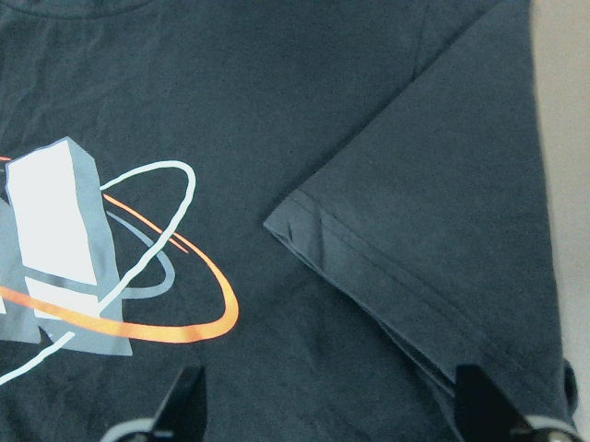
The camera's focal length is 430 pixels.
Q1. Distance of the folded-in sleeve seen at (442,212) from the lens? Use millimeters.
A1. 197 millimeters

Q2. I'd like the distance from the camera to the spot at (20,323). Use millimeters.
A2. 218 millimeters

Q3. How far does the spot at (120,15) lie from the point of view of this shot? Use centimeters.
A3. 24.9 centimeters

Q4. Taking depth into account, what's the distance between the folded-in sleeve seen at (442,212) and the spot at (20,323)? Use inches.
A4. 8.6 inches

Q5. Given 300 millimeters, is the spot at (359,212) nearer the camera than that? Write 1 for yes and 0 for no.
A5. 1

